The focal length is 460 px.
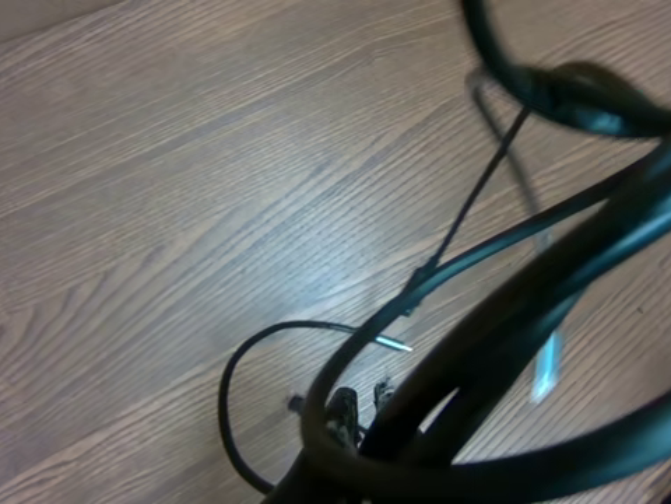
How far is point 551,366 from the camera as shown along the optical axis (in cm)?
46.0

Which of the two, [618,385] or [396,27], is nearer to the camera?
[618,385]

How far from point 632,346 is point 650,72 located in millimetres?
356

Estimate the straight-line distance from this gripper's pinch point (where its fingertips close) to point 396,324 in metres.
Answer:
0.367

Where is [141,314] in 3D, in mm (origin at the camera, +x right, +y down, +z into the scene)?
(-178, 58, 436)

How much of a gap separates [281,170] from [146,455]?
0.293 m

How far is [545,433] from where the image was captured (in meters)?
0.447

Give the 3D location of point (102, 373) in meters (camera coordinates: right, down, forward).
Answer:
(-0.207, 0.108, 0.424)

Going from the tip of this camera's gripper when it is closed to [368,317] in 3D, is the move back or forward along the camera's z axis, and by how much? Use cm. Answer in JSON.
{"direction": "forward", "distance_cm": 36.0}

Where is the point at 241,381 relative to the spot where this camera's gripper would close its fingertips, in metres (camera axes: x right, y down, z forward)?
(-0.095, 0.087, 0.337)

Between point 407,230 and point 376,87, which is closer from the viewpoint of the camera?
point 407,230

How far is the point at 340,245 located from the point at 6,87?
1.177ft

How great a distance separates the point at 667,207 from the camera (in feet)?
0.216

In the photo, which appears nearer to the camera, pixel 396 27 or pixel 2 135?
pixel 2 135

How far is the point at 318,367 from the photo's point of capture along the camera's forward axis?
17.36 inches

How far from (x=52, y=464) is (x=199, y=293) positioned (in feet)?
0.604

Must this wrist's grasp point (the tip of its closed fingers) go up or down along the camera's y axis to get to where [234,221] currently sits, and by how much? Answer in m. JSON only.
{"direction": "up", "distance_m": 0.064}

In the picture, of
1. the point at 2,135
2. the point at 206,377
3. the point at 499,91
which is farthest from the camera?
the point at 499,91

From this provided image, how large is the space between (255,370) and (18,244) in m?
0.244

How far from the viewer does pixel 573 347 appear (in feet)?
1.533

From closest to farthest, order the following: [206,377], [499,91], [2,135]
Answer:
[206,377] < [2,135] < [499,91]

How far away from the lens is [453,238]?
479 millimetres

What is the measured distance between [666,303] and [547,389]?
18.3 cm

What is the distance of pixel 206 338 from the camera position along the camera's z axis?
43.7 cm

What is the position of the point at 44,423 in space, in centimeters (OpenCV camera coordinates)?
(-25.0, 14.8, 41.1)

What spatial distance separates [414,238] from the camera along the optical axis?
0.475 m

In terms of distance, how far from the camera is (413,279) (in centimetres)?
46.3
